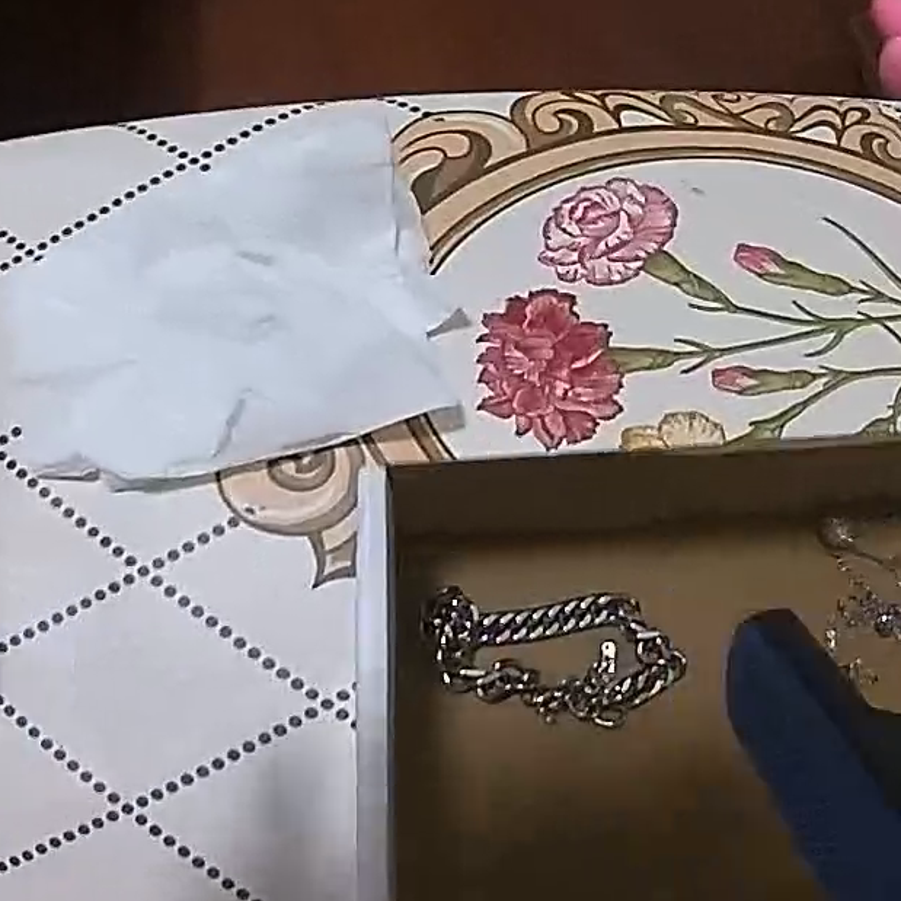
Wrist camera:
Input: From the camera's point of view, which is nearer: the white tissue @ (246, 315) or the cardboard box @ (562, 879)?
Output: the cardboard box
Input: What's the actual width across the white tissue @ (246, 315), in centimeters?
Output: 13.1 centimeters
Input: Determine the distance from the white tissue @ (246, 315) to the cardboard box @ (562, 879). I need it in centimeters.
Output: 18.3 centimeters
